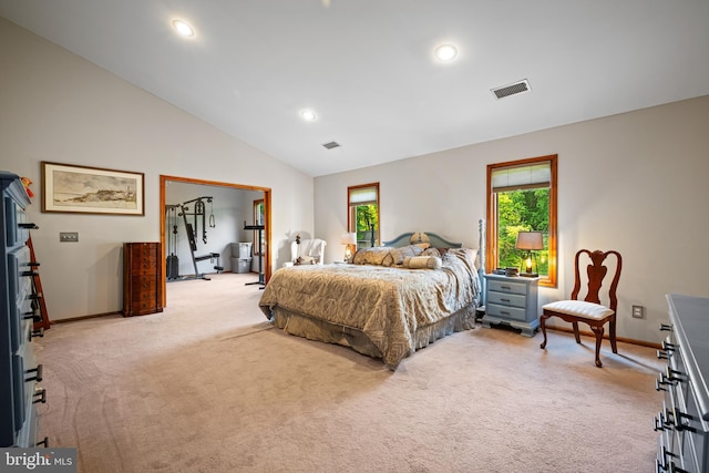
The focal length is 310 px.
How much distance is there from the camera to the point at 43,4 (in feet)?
11.6

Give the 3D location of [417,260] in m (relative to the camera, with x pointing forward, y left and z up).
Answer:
(4.07, -0.82, -0.32)

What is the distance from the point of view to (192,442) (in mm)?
1836

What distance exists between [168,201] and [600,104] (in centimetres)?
948

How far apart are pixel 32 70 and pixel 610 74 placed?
6.75 meters

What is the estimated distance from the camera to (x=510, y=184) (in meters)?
4.42

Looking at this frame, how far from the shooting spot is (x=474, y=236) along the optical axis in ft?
15.4

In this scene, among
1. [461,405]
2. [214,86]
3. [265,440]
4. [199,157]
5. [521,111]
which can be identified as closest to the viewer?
[265,440]

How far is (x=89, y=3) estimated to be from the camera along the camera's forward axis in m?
3.40

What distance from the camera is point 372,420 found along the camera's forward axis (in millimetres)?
2029

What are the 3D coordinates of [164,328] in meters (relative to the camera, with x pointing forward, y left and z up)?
(4.03, 2.47, -1.19)

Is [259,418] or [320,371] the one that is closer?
[259,418]

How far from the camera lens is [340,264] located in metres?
4.76

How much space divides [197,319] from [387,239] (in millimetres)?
3419

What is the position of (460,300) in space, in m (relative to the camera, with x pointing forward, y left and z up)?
(3.84, -1.31, -0.80)

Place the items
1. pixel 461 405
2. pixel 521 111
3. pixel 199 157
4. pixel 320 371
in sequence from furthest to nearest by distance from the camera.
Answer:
pixel 199 157, pixel 521 111, pixel 320 371, pixel 461 405

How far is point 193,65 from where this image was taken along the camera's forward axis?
13.5 feet

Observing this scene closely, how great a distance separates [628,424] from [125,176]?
630 centimetres

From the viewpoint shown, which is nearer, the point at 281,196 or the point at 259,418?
the point at 259,418

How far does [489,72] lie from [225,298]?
5.48m

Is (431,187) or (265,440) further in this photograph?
(431,187)

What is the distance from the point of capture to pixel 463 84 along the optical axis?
3.50 meters

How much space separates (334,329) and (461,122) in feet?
10.5
